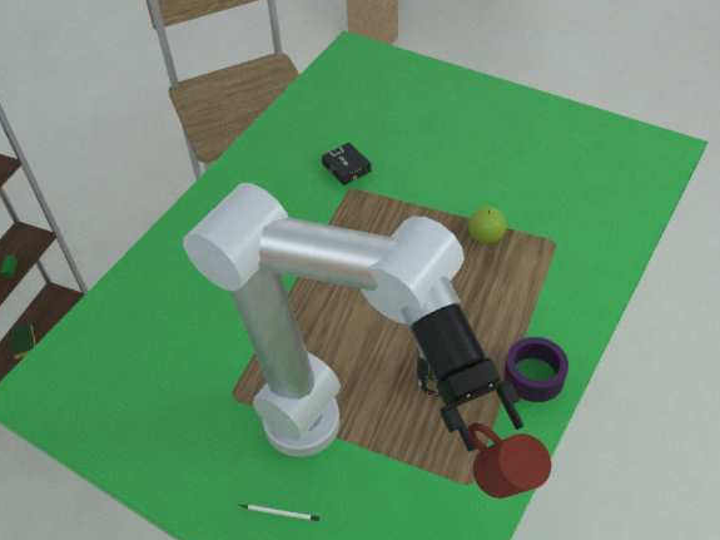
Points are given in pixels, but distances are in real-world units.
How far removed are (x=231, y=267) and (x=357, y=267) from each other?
16.4 cm

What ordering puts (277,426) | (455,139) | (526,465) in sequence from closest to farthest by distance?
(526,465) → (277,426) → (455,139)

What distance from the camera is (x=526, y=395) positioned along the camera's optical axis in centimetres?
142.7

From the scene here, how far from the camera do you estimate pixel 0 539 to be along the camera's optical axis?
7.457ft

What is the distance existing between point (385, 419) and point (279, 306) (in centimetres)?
36.8

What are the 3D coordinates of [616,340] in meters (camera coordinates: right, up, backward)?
(0.799, -0.219, -2.631)

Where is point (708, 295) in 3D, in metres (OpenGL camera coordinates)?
(1.117, -0.080, -2.729)

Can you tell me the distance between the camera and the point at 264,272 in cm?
110.8

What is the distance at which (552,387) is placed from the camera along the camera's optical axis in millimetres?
1407

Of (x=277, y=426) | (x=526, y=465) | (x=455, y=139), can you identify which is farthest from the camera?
(x=455, y=139)

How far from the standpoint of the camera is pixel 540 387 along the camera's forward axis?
140.0cm

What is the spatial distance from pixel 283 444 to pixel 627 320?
164.2cm

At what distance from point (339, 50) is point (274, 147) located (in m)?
0.38

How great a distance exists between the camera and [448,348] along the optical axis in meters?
1.05

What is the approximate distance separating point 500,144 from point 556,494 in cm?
103.7

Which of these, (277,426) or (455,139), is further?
(455,139)

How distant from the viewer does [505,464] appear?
1.00m

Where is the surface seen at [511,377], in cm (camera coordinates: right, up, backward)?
(25.8, -18.4, -142.7)

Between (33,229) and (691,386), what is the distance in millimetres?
2084

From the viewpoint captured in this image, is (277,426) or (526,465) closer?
(526,465)

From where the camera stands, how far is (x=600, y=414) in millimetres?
2470

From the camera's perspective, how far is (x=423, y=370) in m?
1.40
